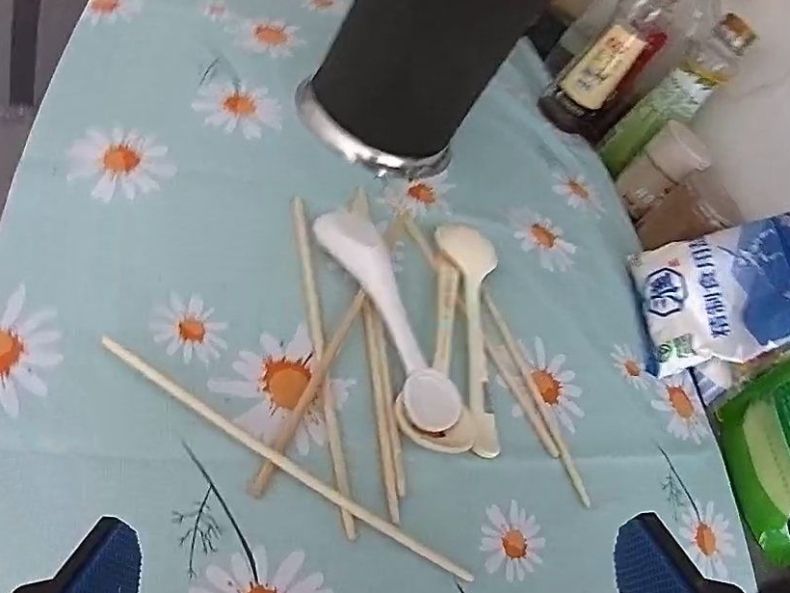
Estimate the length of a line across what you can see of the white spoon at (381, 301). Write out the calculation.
True span ≈ 13.2 cm
Endpoints: (335, 210), (447, 430)
Span in the image = √((447 − 335)² + (430 − 210)²) = 247 px
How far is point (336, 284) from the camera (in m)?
0.314
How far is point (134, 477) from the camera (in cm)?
21.9
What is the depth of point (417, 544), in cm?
25.6
